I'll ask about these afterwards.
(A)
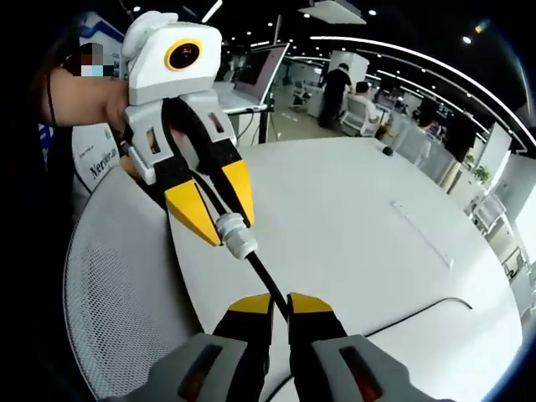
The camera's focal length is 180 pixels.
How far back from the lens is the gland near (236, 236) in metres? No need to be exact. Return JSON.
{"answer_m": 0.11}
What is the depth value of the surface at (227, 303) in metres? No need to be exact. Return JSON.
{"answer_m": 0.23}
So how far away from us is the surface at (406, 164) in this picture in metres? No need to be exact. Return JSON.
{"answer_m": 0.77}
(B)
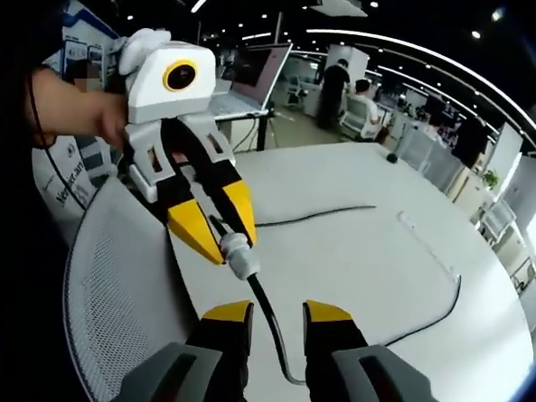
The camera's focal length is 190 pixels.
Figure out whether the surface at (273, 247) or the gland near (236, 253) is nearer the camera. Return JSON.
{"answer": "gland near (236, 253)"}
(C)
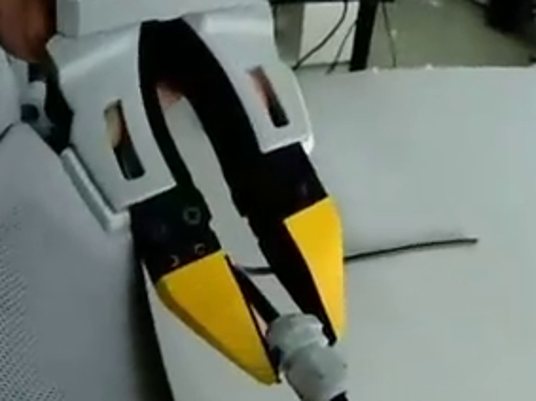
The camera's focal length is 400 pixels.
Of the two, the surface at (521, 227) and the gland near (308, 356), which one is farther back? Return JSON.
{"answer": "surface at (521, 227)"}
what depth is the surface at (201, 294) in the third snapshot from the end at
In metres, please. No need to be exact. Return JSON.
{"answer_m": 0.23}
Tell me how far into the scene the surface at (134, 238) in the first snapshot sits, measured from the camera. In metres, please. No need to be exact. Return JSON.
{"answer_m": 0.22}
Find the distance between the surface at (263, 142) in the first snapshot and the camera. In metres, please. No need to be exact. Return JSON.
{"answer_m": 0.76}
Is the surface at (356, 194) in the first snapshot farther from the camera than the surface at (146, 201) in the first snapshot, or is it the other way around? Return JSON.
{"answer": "surface at (356, 194) in the first snapshot"}
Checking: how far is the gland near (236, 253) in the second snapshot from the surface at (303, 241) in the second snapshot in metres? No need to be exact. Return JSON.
{"answer_m": 0.28}
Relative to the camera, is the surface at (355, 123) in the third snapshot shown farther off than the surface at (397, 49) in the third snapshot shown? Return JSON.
{"answer": false}
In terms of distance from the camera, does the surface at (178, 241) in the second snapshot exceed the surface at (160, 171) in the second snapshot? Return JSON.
{"answer": true}
